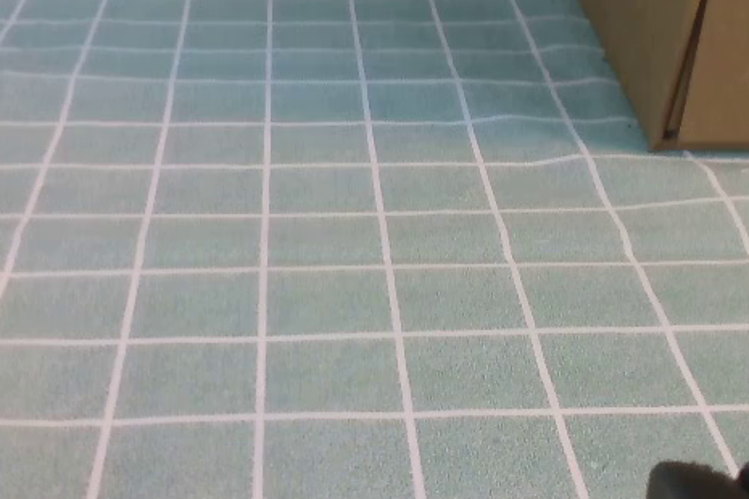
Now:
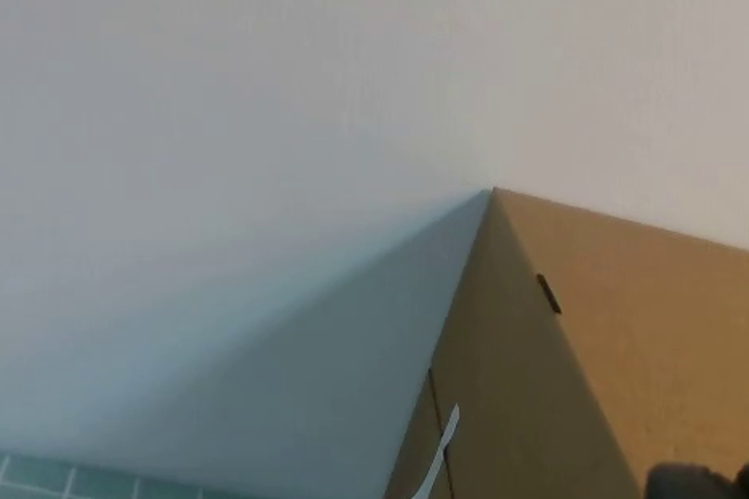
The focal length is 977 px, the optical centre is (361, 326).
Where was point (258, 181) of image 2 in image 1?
out of view
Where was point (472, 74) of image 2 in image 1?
out of view
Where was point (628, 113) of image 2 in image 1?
out of view
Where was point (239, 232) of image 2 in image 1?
out of view
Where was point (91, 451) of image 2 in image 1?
out of view
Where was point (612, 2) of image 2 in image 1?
out of view
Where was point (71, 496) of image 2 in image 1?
out of view
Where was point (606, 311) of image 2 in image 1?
out of view
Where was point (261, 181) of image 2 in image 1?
out of view
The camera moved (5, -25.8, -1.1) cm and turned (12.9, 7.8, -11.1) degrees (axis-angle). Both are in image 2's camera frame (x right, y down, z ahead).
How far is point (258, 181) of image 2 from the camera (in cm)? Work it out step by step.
In image 1: out of view, so can't triangulate
Depth: about 60.1 cm
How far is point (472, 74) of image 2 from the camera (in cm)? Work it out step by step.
In image 1: out of view, so can't triangulate
Depth: about 56.8 cm
